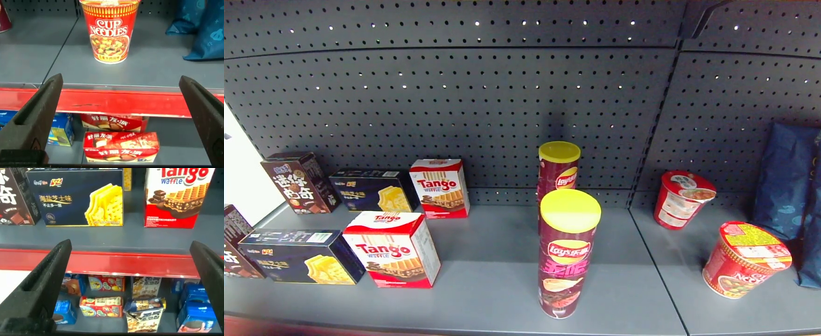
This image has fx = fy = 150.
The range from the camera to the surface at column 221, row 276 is 8.2 cm.
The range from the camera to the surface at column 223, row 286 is 7.9 cm.
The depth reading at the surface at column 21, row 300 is 7.2 cm.
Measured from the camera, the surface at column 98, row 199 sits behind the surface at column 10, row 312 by 16.3 cm.
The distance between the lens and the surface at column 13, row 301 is 7.1 cm.
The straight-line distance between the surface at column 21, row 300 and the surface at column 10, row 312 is 0.6 cm.
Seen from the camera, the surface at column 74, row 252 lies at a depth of 22.2 cm.
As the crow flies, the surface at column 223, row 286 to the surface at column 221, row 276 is 0.5 cm.
